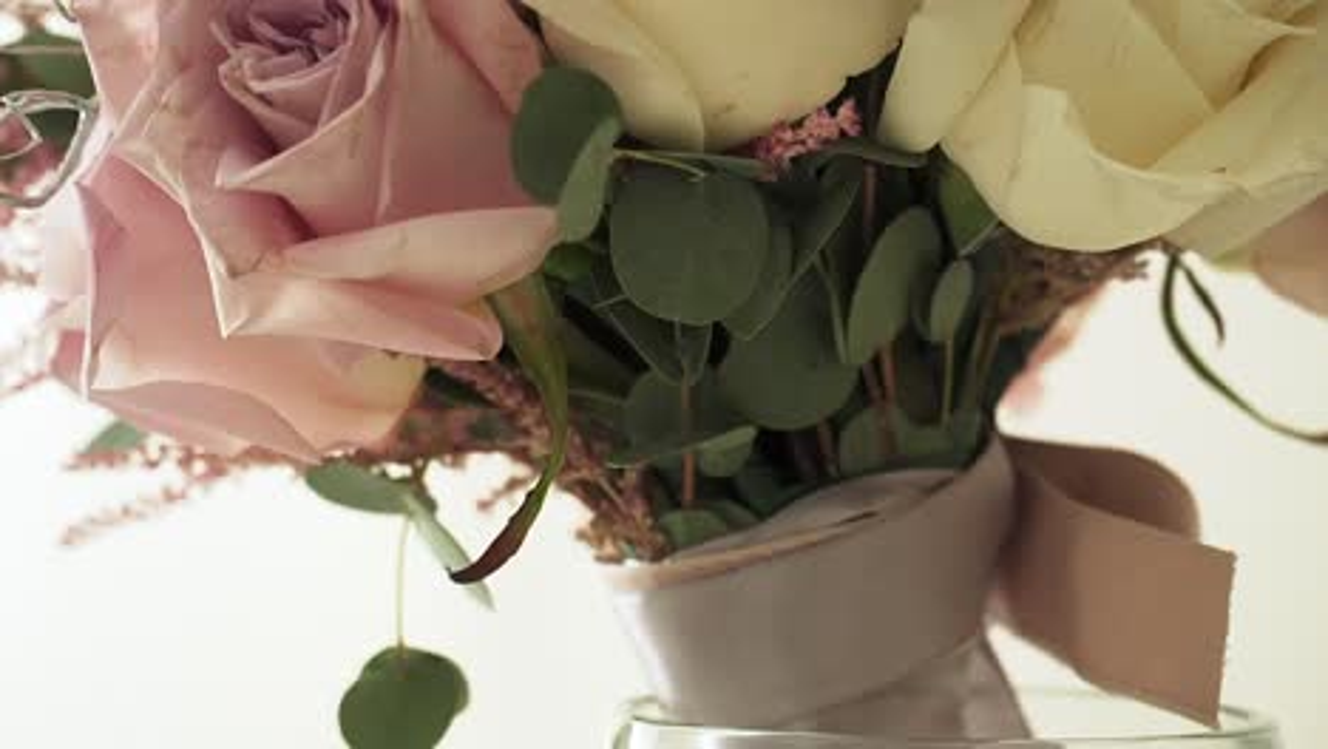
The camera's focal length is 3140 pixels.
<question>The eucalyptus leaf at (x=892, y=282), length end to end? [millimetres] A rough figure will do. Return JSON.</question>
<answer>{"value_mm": 32}</answer>
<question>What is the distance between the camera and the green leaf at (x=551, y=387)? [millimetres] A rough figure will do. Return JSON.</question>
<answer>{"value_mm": 573}</answer>
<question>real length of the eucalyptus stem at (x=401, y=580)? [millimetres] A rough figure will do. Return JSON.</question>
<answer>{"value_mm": 26}</answer>
